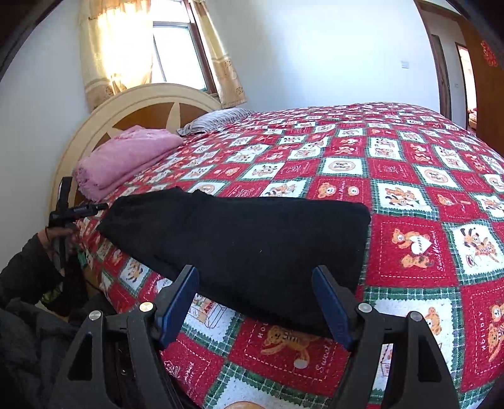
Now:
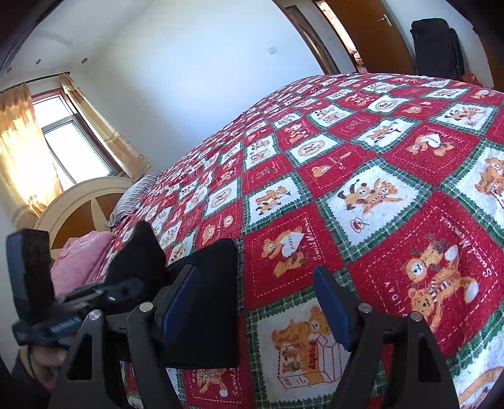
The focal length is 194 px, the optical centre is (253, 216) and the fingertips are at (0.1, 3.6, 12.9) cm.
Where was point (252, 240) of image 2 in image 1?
[381, 222]
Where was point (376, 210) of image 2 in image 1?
[483, 258]
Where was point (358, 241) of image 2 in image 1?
[469, 273]
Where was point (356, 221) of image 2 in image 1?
[469, 258]
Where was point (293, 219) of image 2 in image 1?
[422, 225]
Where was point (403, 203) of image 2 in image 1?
[499, 265]
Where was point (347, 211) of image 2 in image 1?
[465, 246]
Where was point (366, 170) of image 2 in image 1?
[480, 225]
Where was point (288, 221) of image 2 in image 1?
[418, 225]
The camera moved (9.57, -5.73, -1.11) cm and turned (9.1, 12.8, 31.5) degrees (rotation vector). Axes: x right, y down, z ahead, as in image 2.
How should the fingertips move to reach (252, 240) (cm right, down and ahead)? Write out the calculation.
Match in image 1: (381, 222)
Lens distortion: too large to triangulate
Estimated depth ≈ 22.8 cm
Right of the camera = (x - centre x) · depth / focal length = (252 - 253) · 22.8 / 194 = -0.1 cm
Down from the camera = (y - centre y) · depth / focal length = (240 - 216) · 22.8 / 194 = 2.8 cm
Offset = (right, down, depth) - fingertips = (-0.1, 2.8, 22.8) - (0.1, 3.6, 12.9) = (-0.2, -0.8, 9.9) cm
Between the fingers? no
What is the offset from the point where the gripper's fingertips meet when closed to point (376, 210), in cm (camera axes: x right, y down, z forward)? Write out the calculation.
Match in image 1: (483, 258)
Lens distortion: too large to triangulate
Estimated depth ≈ 14.1 cm
Right of the camera ≈ 10.4 cm
Down from the camera ≈ -0.5 cm
Offset = (right, down, depth) - fingertips = (10.4, -0.5, 14.1) - (0.1, 3.6, 12.9) = (10.3, -4.1, 1.2) cm
Between the fingers? no
